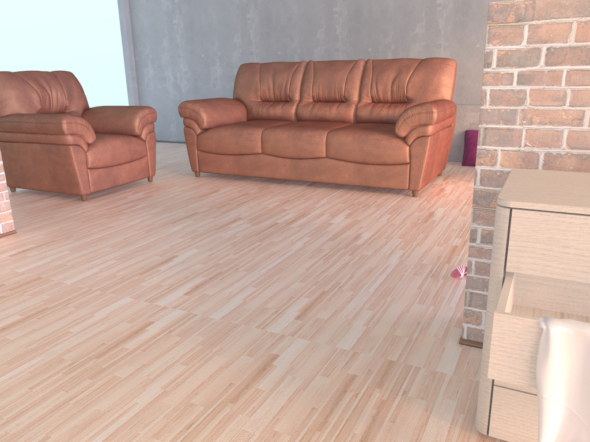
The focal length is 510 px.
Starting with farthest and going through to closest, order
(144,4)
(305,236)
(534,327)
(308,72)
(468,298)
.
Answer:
(144,4) > (308,72) > (305,236) > (468,298) > (534,327)

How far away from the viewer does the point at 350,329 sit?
1.81 m

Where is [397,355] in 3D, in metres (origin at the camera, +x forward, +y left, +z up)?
(1.64, -0.33, -0.43)

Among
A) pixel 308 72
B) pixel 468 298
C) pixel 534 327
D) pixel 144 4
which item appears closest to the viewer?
pixel 534 327

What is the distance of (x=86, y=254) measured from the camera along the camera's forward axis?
2.62 meters

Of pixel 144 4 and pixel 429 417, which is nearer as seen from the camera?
pixel 429 417

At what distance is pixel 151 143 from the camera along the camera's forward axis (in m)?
4.24

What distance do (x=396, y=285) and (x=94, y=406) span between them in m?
1.26

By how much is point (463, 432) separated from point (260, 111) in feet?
12.4

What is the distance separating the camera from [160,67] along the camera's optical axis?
21.2ft

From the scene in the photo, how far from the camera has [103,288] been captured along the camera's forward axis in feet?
7.23

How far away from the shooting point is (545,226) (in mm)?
1066

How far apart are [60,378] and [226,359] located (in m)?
0.50

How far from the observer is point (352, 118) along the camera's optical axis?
4306mm

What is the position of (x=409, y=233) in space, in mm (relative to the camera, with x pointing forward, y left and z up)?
(2839, -635, -72)

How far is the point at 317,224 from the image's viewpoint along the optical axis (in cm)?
305

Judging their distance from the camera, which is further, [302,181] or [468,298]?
[302,181]

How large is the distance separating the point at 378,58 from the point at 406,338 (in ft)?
13.3

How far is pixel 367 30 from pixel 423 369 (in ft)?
14.3

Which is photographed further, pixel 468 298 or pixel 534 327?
pixel 468 298

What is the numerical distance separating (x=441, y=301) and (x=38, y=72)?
3694 mm

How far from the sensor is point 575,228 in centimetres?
104

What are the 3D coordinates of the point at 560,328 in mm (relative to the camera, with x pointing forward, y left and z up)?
(892, -463, -188)
